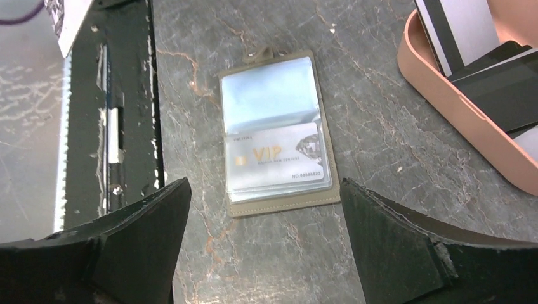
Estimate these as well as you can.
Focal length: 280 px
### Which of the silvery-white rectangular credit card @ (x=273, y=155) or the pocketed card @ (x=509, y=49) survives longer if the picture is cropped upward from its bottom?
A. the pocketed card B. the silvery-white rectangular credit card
A.

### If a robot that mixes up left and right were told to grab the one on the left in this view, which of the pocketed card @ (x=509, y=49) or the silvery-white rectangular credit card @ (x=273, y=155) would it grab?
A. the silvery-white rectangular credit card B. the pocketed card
B.

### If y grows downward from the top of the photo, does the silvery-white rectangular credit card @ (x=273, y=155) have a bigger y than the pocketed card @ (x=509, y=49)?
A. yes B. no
A.

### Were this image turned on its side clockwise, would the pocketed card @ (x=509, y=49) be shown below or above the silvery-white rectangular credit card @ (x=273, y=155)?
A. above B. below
B.

